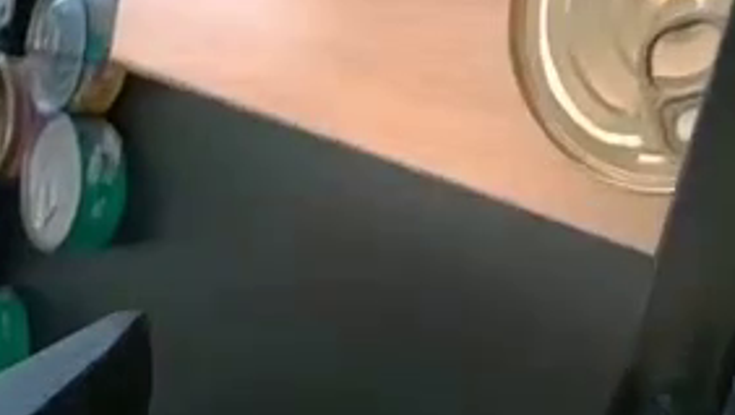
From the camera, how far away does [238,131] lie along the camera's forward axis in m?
0.446

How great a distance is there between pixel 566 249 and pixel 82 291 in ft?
1.250

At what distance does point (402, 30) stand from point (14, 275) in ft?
1.521

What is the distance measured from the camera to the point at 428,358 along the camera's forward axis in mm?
348

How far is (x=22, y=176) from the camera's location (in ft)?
1.929

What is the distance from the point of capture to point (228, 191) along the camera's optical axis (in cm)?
45.1

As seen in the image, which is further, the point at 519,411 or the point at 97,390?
the point at 519,411

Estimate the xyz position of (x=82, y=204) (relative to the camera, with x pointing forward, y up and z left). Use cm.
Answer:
(51.5, 0.2, 17.3)

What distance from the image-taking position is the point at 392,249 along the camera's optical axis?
364mm

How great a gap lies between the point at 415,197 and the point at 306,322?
91mm

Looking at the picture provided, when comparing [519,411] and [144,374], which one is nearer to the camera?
[144,374]

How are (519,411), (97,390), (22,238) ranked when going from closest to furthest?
(97,390)
(519,411)
(22,238)

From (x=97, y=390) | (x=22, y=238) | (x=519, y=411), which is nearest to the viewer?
(x=97, y=390)

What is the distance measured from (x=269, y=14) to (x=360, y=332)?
144mm

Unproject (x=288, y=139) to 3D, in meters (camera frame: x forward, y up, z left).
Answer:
(0.415, 0.033, 0.039)

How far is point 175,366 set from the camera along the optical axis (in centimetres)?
48.6

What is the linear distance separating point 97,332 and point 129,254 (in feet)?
1.463

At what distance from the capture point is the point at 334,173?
0.391 meters

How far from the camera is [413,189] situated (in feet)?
1.167

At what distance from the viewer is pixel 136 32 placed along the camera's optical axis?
44.3cm

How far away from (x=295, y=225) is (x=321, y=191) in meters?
0.025

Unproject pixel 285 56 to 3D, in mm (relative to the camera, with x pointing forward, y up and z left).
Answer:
(354, 63, 34)

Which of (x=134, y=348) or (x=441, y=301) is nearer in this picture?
(x=134, y=348)
